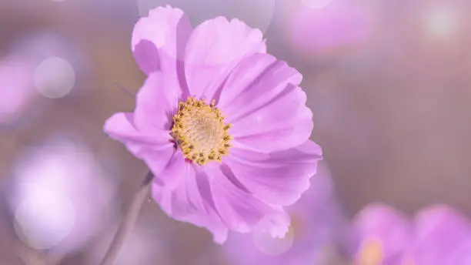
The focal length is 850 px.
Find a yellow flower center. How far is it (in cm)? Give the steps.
Pixel: (201, 131)
Opposite edges: (184, 102), (218, 161)
Size in pixels = √((218 − 184)² + (161 − 102)²) = 68 px
Real size ≈ 2.0 cm
Depth = focal length × real size / size in pixels = 850 × 2.0 / 68 = 25.0 cm
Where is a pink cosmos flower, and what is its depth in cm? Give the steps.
Pixel: (218, 124)
Opposite edges: (158, 8), (273, 233)
Size in pixels = √((273 − 158)² + (233 − 8)²) = 253 px
Real size ≈ 7.2 cm
Depth = focal length × real size / size in pixels = 850 × 7.2 / 253 = 24.2 cm
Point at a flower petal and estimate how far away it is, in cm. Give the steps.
Pixel: (266, 105)
Opposite edges: (243, 61), (288, 148)
Size in pixels = √((288 − 243)² + (148 − 61)²) = 98 px
Real size ≈ 2.8 cm
Depth = focal length × real size / size in pixels = 850 × 2.8 / 98 = 24.3 cm
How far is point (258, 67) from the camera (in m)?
0.241
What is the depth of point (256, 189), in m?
0.240
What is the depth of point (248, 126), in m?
0.254
